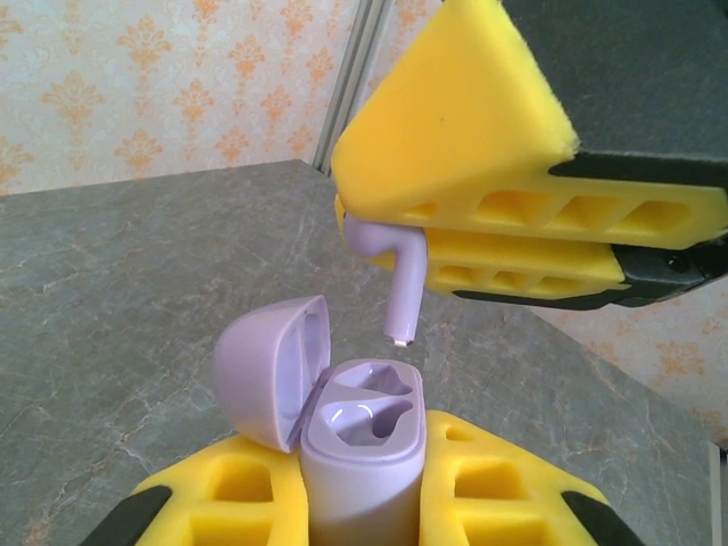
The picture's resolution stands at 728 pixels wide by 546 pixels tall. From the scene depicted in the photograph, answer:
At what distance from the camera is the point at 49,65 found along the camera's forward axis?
0.429 metres

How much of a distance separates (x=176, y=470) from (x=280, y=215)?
55.6cm

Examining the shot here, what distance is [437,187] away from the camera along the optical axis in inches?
2.74

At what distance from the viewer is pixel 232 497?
0.233 ft

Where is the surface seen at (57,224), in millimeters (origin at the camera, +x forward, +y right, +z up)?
(445, -302, 49)

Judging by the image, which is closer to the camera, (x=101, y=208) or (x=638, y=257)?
(x=638, y=257)

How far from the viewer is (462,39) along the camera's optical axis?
67 mm

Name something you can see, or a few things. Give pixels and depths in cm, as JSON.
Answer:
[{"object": "lilac round plastic charging case", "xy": [362, 449], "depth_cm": 6.8}, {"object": "lilac stemmed earbud", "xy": [400, 279], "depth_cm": 8.5}]

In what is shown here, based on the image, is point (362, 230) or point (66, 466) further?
point (66, 466)

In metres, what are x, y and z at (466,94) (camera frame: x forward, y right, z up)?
(0.066, 0.016, 0.027)

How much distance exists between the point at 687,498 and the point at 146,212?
633 mm

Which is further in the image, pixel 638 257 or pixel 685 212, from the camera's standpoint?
pixel 638 257

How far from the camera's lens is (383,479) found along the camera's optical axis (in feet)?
0.213

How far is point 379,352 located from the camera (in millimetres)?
449

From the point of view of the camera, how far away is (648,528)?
38.0 cm

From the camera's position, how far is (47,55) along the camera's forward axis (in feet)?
1.387

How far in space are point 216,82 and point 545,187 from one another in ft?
1.979

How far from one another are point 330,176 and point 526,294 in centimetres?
75.0
